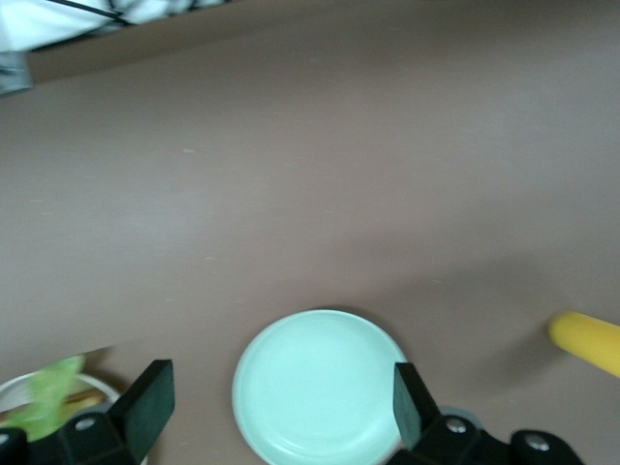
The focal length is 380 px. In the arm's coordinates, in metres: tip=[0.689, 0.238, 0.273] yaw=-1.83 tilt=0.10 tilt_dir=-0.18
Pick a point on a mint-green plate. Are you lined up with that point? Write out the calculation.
Mint-green plate: at (313, 383)
Going straight down, the gripper lands at: (303, 281)
Error right in the picture ≈ 0.010 m
Error up in the picture ≈ -0.119 m
Picture right, in the arm's axes = (cos(yaw), sin(yaw)) = (cos(-1.83), sin(-1.83)) = (-0.256, -0.967)
Picture up, in the arm's axes = (-sin(yaw), cos(yaw)) = (0.967, -0.256)
Move = error right × picture right + error up × picture up = 0.010 × (-0.256, -0.967) + (-0.119) × (0.967, -0.256) = (-0.118, 0.021) m
New position = tip + move = (0.689, 0.238) + (-0.118, 0.021) = (0.571, 0.259) m
Length of the move = √((-0.118)² + 0.021²) = 0.120 m
Lined up (within 0.02 m)? 0.120 ≥ 0.02, so no
